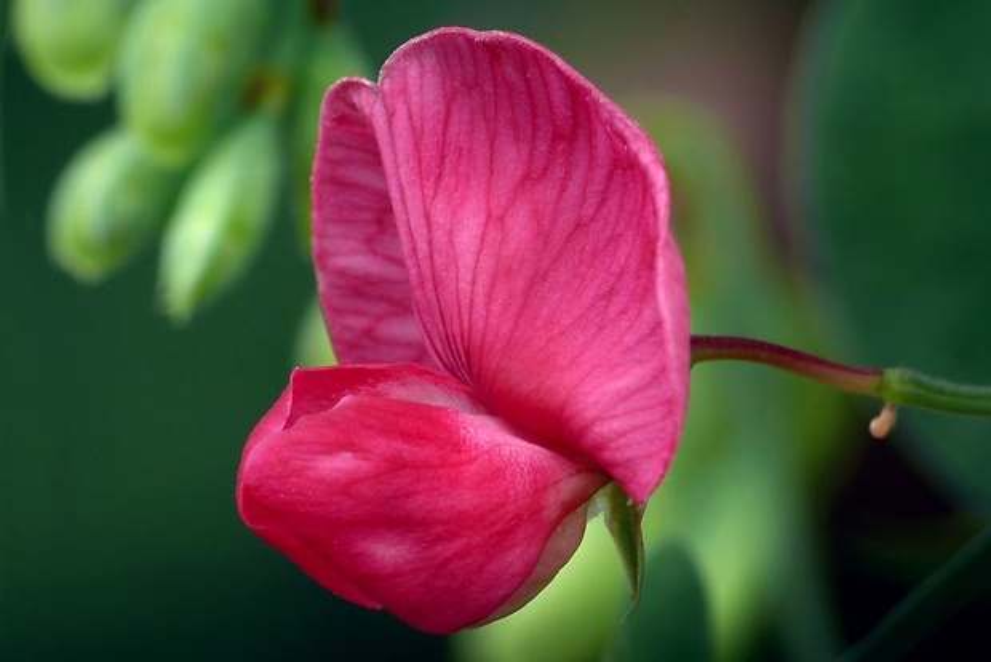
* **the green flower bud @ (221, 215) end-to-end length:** 1 cm
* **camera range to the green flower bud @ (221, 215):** 12 cm
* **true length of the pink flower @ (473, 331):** 2 cm
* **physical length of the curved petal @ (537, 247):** 2 cm
